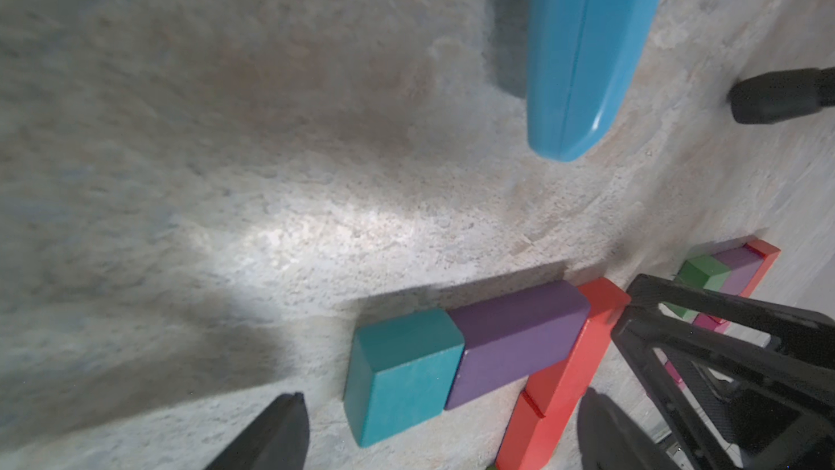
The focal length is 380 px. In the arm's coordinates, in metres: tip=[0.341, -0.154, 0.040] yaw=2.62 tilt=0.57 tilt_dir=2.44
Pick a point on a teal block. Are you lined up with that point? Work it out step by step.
Teal block: at (405, 377)
Spot straight below the gripper: (423, 367)
Error right in the image: about -0.006 m
Error up in the image: about 0.000 m
Image right, in the arm's axes = (cos(yaw), sin(yaw)) = (cos(2.62), sin(2.62)) = (-0.867, 0.498)
Image up, in the arm's axes = (-sin(yaw), cos(yaw)) = (-0.498, -0.867)
Move = error right * image right + error up * image up = -0.006 * (-0.867, 0.498) + 0.000 * (-0.498, -0.867) = (0.005, -0.003) m
New position = tip + move = (0.341, -0.154) + (0.005, -0.003) = (0.346, -0.157) m
Distance to move = sqrt(0.005^2 + (-0.003)^2) = 0.006 m
Lined up (within 0.02 m)? 0.006 < 0.02, so yes
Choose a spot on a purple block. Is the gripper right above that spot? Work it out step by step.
Purple block: at (516, 335)
Spot straight below the gripper: (423, 367)
Error right in the image: about 0.032 m
Error up in the image: about -0.008 m, ignoring height (the point only appears above the landing spot because of the viewpoint)
Image right, in the arm's axes = (cos(yaw), sin(yaw)) = (cos(2.62), sin(2.62)) = (-0.867, 0.498)
Image up, in the arm's axes = (-sin(yaw), cos(yaw)) = (-0.498, -0.867)
Move = error right * image right + error up * image up = 0.032 * (-0.867, 0.498) + (-0.008) * (-0.498, -0.867) = (-0.024, 0.023) m
New position = tip + move = (0.341, -0.154) + (-0.024, 0.023) = (0.317, -0.131) m
Distance to move = sqrt((-0.024)^2 + 0.023^2) = 0.033 m
Lined up (within 0.02 m)? 0.033 >= 0.02, so no
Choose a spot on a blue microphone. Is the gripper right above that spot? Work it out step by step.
Blue microphone: at (587, 39)
Spot straight below the gripper: (423, 367)
Error right in the image: about 0.030 m
Error up in the image: about 0.078 m
Image right, in the arm's axes = (cos(yaw), sin(yaw)) = (cos(2.62), sin(2.62)) = (-0.867, 0.498)
Image up, in the arm's axes = (-sin(yaw), cos(yaw)) = (-0.498, -0.867)
Move = error right * image right + error up * image up = 0.030 * (-0.867, 0.498) + 0.078 * (-0.498, -0.867) = (-0.065, -0.053) m
New position = tip + move = (0.341, -0.154) + (-0.065, -0.053) = (0.276, -0.207) m
Distance to move = sqrt((-0.065)^2 + (-0.053)^2) = 0.084 m
Lined up (within 0.02 m)? 0.084 >= 0.02, so no
